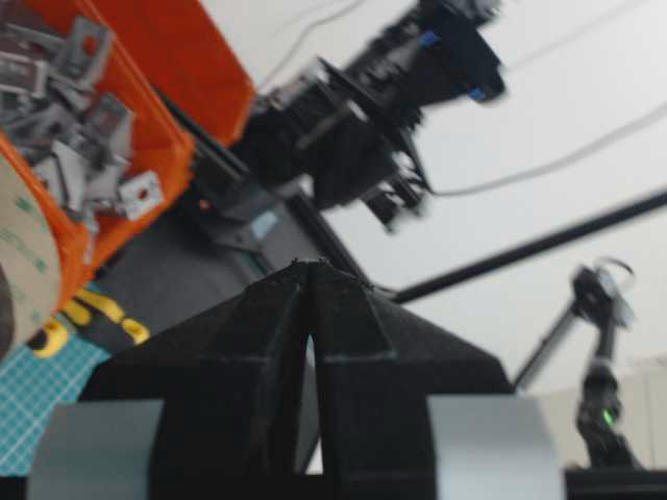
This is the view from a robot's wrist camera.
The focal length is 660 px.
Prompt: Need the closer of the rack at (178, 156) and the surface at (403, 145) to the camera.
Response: the rack at (178, 156)

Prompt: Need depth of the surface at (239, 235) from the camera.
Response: 821 millimetres

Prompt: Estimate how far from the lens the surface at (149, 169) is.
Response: 385 millimetres

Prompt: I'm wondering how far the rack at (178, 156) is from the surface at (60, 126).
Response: 65 millimetres

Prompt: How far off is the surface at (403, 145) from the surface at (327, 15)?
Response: 947 millimetres

